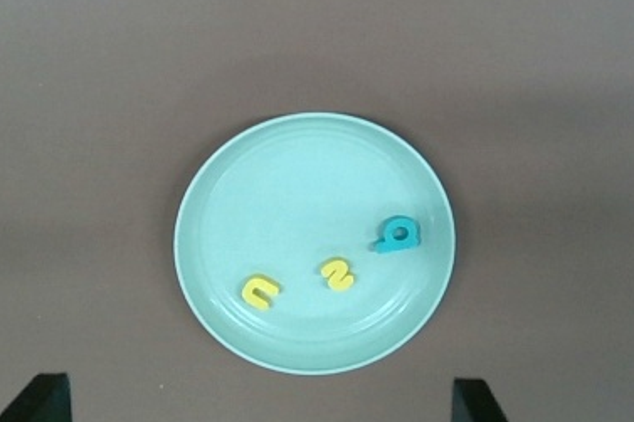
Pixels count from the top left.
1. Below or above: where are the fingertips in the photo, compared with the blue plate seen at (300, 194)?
below
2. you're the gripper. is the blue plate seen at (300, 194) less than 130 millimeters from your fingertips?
no
